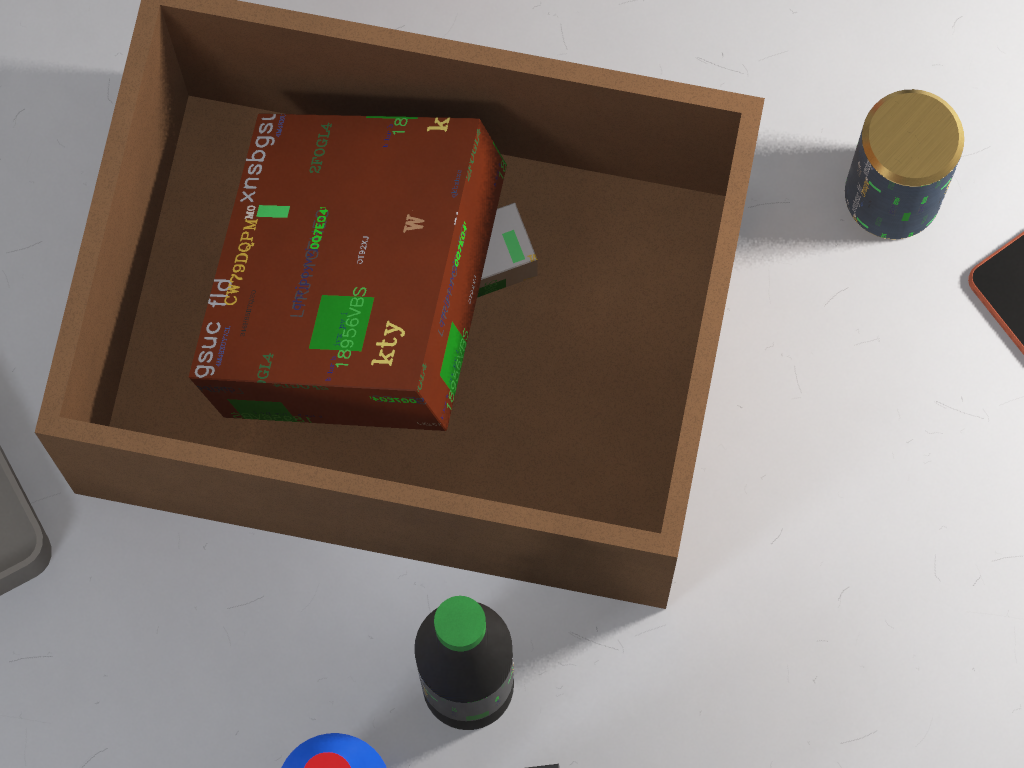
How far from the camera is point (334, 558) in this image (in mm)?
2037

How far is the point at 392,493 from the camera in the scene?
187.4cm

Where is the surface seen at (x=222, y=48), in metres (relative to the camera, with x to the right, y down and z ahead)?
(-0.189, -0.219, 2.011)

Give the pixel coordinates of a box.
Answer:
(350, 270)

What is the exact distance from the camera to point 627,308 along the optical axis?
2076 mm

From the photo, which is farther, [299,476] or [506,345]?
[506,345]

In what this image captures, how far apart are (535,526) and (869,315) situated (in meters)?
0.336

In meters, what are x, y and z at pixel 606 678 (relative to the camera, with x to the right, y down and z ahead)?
(0.062, 0.193, 2.015)

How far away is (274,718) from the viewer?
6.595 feet

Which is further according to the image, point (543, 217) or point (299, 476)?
point (543, 217)

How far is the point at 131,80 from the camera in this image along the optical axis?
1.943m

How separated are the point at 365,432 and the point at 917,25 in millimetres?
476

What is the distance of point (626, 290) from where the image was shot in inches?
81.87

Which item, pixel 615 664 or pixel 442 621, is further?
pixel 615 664

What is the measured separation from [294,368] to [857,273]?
15.82 inches

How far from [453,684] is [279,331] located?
0.262 meters

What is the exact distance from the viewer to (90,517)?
2.045 m

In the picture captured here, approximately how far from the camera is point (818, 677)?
2.015 m
